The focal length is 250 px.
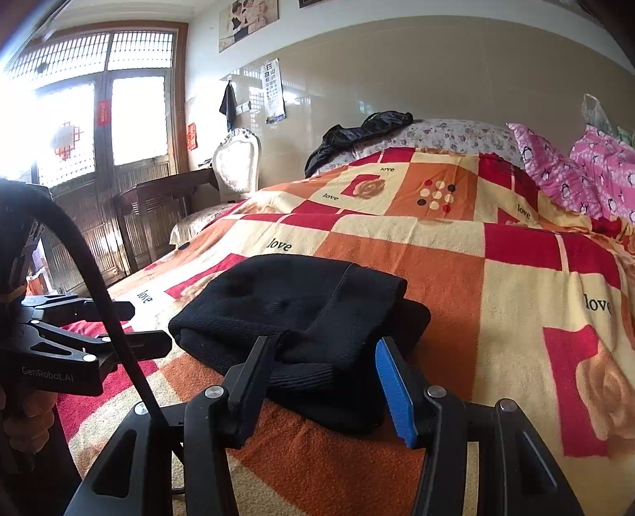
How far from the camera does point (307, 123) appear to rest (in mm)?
1521

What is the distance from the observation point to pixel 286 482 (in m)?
0.100

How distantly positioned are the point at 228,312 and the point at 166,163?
8.988 feet

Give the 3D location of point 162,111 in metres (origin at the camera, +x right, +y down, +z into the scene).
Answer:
(-1.645, -1.609, 1.973)

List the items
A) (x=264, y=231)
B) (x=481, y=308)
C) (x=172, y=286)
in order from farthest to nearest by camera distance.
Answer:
1. (x=264, y=231)
2. (x=172, y=286)
3. (x=481, y=308)

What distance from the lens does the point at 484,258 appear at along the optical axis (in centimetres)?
28.7

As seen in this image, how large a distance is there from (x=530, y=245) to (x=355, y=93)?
1.399 meters

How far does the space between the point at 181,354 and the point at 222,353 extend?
8.2 cm

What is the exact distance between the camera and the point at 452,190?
698 millimetres

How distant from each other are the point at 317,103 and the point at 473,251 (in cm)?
152.2

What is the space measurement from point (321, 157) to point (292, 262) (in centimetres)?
105.3

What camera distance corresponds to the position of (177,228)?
1492 mm

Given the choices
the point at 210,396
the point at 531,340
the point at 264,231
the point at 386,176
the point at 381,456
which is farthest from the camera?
the point at 386,176

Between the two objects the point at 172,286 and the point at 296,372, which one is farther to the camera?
the point at 172,286

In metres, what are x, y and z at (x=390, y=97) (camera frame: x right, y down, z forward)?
(0.405, -0.921, 1.175)

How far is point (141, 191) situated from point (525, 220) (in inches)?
77.80

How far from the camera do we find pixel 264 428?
13.7cm

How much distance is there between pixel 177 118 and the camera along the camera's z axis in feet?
6.921

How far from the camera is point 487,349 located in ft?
0.596

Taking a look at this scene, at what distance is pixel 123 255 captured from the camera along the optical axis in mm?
1973

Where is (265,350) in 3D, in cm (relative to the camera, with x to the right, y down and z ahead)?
(-2.3, 3.9, 10.2)

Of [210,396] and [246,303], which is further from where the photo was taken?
[246,303]

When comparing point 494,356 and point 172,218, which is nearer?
point 494,356
